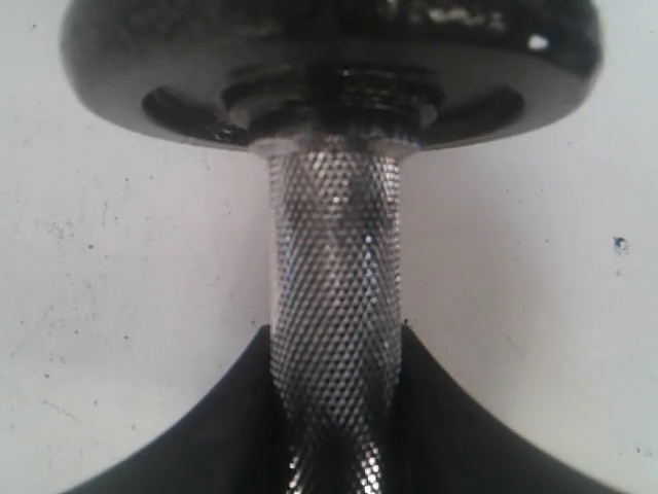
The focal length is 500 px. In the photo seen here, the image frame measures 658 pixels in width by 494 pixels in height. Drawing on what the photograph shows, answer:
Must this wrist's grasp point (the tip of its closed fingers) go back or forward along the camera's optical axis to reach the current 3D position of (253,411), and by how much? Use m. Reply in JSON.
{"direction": "back", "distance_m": 0.041}

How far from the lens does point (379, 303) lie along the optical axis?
0.081 m

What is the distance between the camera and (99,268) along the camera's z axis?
0.136 meters

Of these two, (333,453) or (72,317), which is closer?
(333,453)

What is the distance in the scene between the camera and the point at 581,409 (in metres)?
0.152

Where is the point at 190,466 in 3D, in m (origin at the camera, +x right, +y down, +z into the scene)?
(-0.017, 0.030, 0.064)

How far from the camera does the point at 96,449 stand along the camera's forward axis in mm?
133

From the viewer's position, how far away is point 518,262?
0.154 metres

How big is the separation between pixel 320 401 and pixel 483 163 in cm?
10.2

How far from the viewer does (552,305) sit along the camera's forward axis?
154 millimetres

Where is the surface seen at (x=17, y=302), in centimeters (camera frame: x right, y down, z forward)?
(-8.1, 2.0, 13.4)

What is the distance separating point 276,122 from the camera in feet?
0.254

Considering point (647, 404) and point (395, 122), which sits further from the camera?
point (647, 404)

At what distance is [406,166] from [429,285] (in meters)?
0.037

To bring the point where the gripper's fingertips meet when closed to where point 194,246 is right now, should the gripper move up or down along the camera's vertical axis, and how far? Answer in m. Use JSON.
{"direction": "up", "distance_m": 0.026}

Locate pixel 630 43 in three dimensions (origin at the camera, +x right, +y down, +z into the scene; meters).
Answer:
(0.098, -0.058, 0.165)

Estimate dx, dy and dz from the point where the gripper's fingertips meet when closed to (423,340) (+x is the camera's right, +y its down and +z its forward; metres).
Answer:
(0.027, 0.002, 0.030)

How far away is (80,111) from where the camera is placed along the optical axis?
0.141m

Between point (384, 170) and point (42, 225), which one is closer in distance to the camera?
point (384, 170)

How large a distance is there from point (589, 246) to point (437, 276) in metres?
0.049

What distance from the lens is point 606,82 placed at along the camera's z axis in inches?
6.40

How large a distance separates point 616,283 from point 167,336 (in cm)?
13.3

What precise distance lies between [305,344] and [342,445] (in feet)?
0.054

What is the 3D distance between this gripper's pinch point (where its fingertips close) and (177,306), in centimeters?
4.7
